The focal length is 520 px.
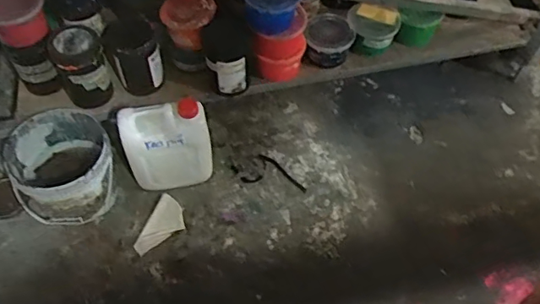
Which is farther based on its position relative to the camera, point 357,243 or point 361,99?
point 361,99

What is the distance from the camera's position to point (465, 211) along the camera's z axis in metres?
1.266

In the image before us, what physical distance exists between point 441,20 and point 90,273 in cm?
105.0

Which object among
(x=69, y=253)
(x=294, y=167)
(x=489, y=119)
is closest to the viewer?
(x=69, y=253)

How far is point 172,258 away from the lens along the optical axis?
3.919 ft

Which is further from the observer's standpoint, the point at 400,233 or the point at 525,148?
the point at 525,148

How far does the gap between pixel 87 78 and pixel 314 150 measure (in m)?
0.582

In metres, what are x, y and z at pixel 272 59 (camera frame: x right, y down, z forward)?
(0.006, -0.212, 1.189)

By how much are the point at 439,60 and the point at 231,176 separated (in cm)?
65.2

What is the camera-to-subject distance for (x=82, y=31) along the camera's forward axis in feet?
3.656

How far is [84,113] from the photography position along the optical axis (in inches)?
47.19

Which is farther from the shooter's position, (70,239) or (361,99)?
(361,99)

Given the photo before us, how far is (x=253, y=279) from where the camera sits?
116.6cm

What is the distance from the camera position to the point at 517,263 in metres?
1.184

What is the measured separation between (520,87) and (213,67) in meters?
0.910

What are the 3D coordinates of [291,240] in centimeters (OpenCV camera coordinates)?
(5.0, 20.8, 122.0)

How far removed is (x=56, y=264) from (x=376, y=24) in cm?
94.4

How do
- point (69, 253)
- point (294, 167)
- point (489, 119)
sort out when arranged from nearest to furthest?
point (69, 253) < point (294, 167) < point (489, 119)

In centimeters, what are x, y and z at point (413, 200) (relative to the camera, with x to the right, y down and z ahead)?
(35.4, 12.0, 128.2)

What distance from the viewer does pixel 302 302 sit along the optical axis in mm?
1149

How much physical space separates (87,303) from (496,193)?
1.002 metres

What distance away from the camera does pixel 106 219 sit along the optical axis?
124.7 cm

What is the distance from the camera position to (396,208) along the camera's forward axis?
1.273m
